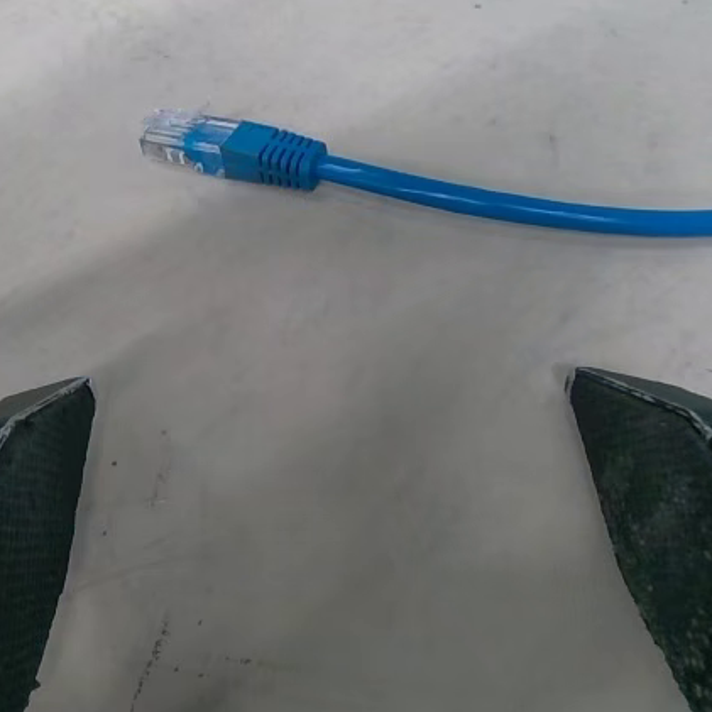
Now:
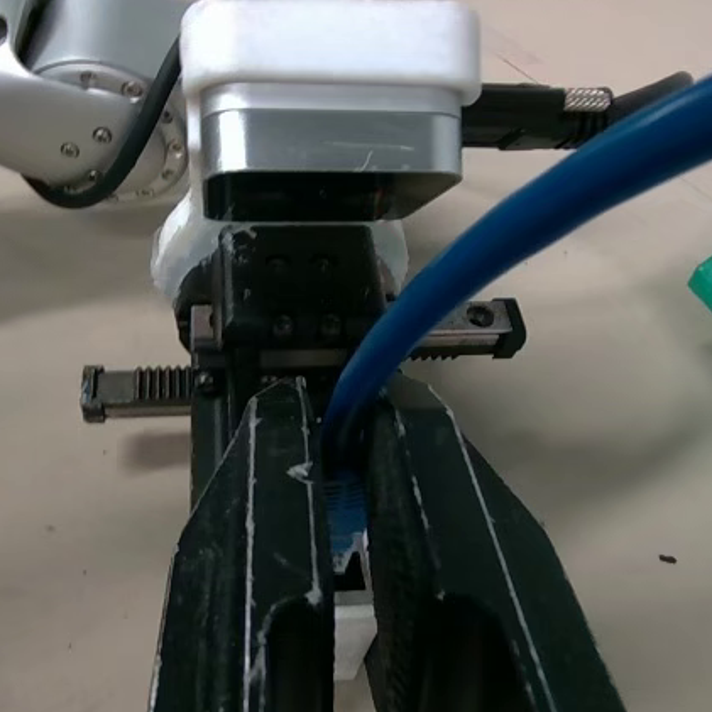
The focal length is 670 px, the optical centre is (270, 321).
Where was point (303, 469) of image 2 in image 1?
on the gripper
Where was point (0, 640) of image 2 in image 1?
out of view
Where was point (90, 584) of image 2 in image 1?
out of view
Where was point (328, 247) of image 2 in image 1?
out of view
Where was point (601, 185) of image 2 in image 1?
on the gripper
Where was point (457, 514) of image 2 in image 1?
on the gripper
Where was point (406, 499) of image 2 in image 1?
on the gripper
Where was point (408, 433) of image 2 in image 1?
on the gripper
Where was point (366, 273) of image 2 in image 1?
out of view
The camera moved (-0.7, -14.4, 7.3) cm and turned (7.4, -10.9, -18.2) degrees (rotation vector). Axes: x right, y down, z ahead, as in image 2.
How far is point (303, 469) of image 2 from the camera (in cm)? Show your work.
Match in image 1: it moves with the camera, so can't triangulate
Depth: about 7.0 cm
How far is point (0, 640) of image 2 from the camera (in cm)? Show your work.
Match in image 1: out of view, so can't triangulate
Depth: about 13.8 cm
